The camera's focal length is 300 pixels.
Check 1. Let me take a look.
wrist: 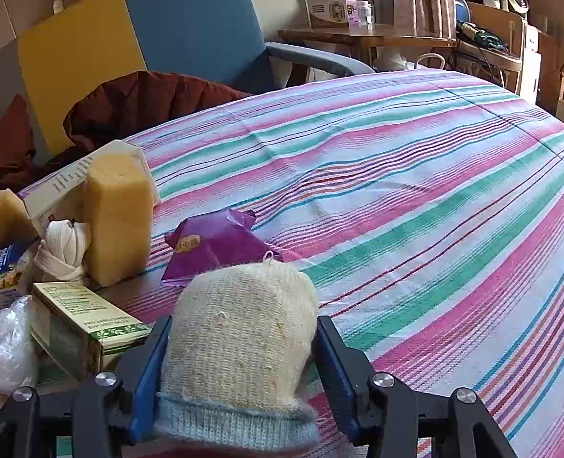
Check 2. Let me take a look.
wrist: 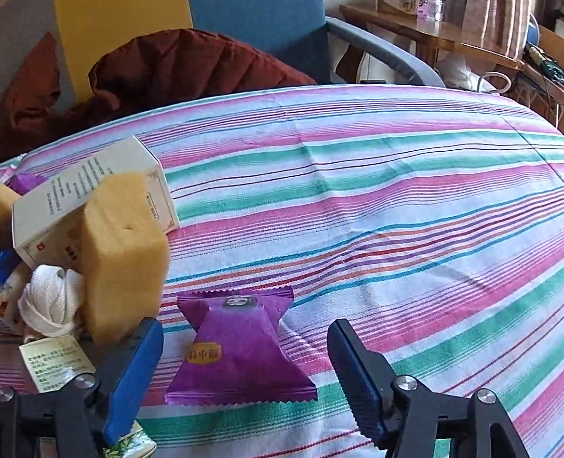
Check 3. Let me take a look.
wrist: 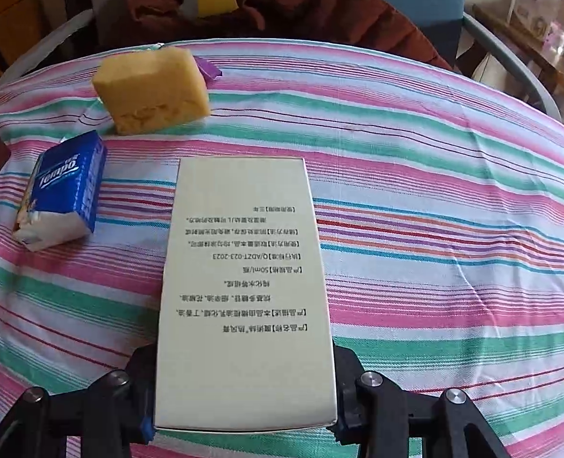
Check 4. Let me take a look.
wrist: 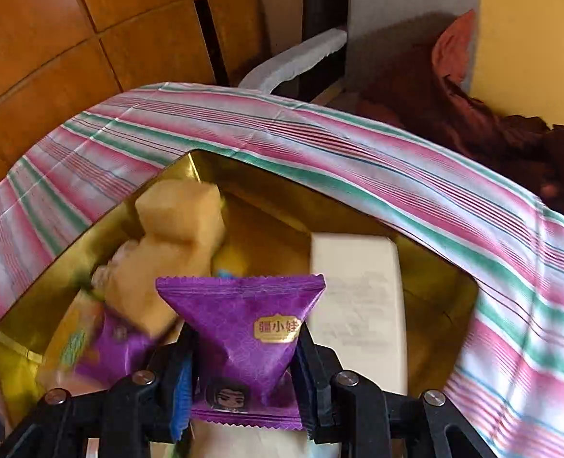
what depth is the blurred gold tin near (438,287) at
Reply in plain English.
The camera depth at the blurred gold tin near (438,287) is 174 mm.
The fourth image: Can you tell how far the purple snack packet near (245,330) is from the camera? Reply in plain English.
As far as I can tell, the purple snack packet near (245,330) is 91 mm from the camera.
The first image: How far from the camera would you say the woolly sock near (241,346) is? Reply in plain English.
The range from the camera to the woolly sock near (241,346) is 84 mm.
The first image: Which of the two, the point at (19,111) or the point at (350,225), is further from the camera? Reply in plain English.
Of the point at (19,111) and the point at (350,225), the one farther from the camera is the point at (19,111).
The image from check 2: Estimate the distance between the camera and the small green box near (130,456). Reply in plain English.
The estimated depth of the small green box near (130,456) from the camera is 71 mm.
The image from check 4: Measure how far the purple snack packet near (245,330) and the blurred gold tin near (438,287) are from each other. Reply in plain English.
The purple snack packet near (245,330) and the blurred gold tin near (438,287) are 143 mm apart.
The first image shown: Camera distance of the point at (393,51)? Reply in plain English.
The camera is separated from the point at (393,51) by 815 mm.
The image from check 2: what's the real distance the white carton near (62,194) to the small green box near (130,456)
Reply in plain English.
Measured in 3D, the distance from the white carton near (62,194) to the small green box near (130,456) is 138 mm.
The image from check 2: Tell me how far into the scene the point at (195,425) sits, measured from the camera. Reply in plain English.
The estimated depth of the point at (195,425) from the camera is 105 mm.
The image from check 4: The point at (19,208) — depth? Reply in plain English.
The depth of the point at (19,208) is 350 mm.
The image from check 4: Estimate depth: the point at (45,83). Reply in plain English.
Along the camera's viewing axis, the point at (45,83) is 502 mm out.
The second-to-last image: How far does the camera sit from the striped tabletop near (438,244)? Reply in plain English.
In camera coordinates, the striped tabletop near (438,244) has a depth of 158 mm.
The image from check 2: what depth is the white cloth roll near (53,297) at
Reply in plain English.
The white cloth roll near (53,297) appears at a camera distance of 94 mm.
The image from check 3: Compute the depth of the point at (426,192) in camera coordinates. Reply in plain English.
The camera depth at the point at (426,192) is 179 mm.
